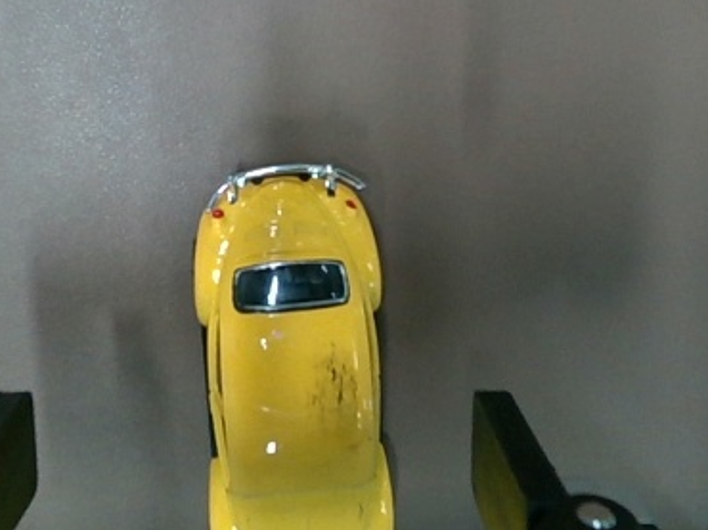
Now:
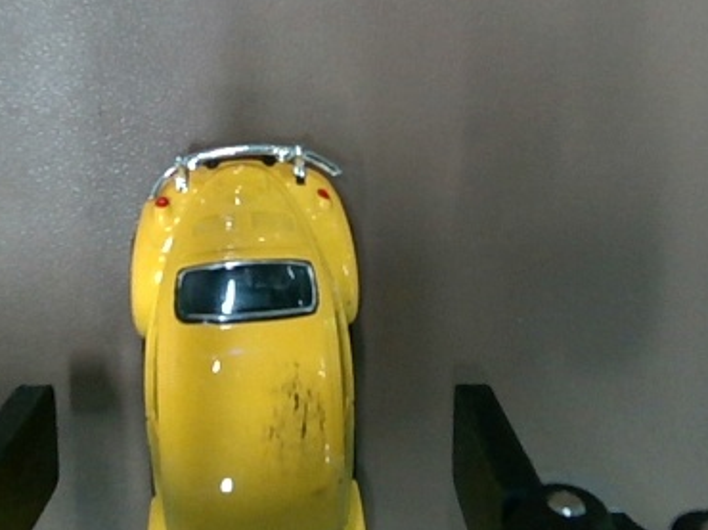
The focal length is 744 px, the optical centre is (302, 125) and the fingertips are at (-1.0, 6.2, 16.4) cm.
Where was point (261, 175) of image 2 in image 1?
[298, 189]
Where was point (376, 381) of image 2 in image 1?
[398, 358]
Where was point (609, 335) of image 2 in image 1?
[605, 324]
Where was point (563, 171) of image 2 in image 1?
[562, 168]
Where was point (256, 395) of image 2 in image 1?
[301, 369]
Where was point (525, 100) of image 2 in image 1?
[525, 106]
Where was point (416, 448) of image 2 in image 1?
[433, 416]
